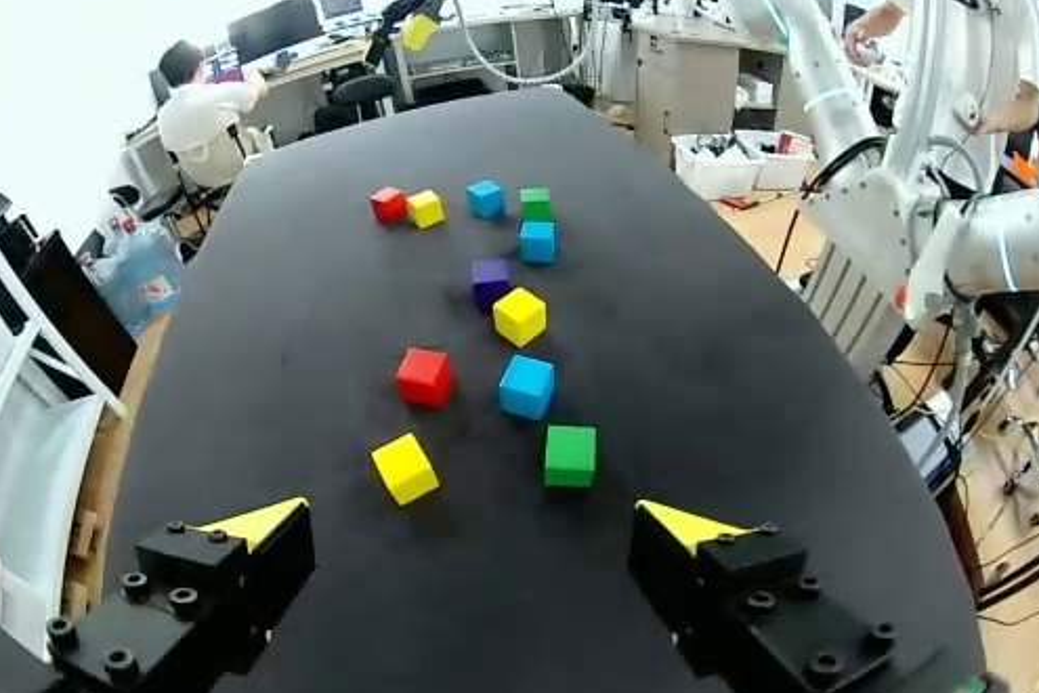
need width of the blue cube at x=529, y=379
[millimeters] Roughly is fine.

36

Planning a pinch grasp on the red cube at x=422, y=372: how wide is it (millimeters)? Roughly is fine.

40

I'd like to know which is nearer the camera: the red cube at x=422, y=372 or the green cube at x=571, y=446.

green cube

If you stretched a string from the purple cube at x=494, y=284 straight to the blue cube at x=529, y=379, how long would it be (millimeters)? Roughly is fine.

109

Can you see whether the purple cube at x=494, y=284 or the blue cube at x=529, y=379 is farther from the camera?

purple cube

